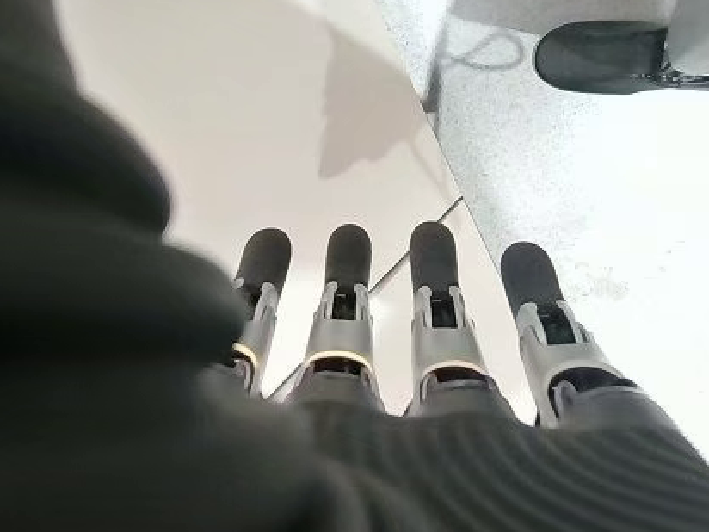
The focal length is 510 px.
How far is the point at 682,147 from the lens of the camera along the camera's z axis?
507 mm

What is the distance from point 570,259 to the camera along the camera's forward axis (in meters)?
0.572

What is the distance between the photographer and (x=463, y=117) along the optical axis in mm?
560

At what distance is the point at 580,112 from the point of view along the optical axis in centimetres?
52.5

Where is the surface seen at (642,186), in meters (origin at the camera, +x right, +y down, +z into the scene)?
(0.294, -0.082, 0.529)

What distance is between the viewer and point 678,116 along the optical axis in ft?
1.642

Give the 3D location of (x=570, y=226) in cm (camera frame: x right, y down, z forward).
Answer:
(23.4, -4.4, 56.1)

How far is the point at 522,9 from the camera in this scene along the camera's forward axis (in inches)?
20.20

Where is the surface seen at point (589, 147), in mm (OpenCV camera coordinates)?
(243, -124, 532)

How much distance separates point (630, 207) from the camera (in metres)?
0.538

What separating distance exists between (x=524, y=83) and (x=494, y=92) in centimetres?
3.0

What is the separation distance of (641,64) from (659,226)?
0.552 feet

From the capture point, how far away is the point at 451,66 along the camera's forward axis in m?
0.547

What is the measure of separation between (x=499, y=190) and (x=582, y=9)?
19.2 centimetres

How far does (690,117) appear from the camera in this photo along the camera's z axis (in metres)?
0.498

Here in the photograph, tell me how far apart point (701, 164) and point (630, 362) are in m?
0.224
